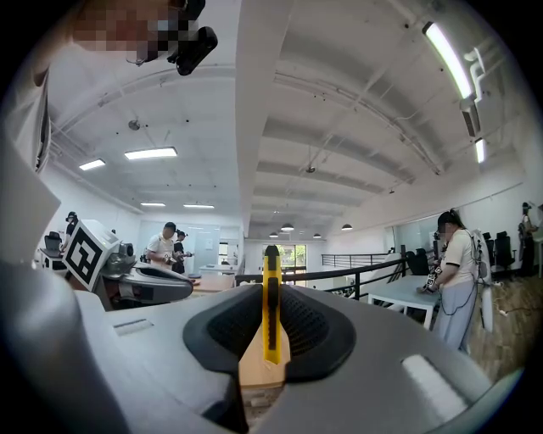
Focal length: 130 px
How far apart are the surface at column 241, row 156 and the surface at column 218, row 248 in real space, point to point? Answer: Approximately 508 centimeters
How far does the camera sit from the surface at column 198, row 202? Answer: Approximately 557 centimeters
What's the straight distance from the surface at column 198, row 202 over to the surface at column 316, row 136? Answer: Approximately 553 centimeters
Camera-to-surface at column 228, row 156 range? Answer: Approximately 318 centimeters
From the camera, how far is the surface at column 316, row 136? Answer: Approximately 252 centimeters
